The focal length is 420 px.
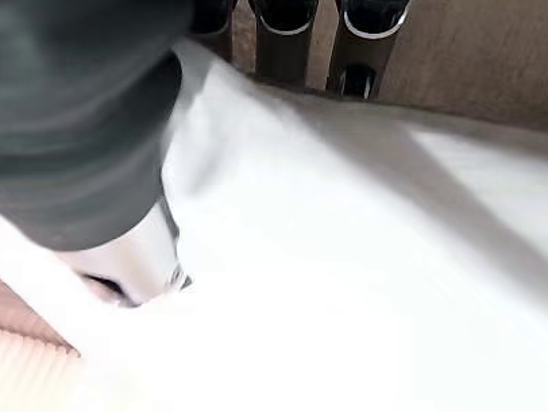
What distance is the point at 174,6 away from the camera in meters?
0.066

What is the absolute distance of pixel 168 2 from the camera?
6.5 cm

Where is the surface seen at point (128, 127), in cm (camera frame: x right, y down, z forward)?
(-2.6, -1.4, 7.4)

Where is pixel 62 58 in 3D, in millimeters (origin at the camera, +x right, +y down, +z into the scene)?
(-28, -20, 56)

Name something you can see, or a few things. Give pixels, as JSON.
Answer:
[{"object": "duvet", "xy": [415, 289]}]

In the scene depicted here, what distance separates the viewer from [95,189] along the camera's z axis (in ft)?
0.258

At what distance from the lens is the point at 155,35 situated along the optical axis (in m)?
0.065

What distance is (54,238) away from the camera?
8.7 cm

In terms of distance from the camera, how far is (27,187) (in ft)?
0.236

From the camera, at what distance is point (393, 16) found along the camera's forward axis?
151 mm

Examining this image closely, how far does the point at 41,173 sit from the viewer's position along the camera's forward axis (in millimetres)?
71
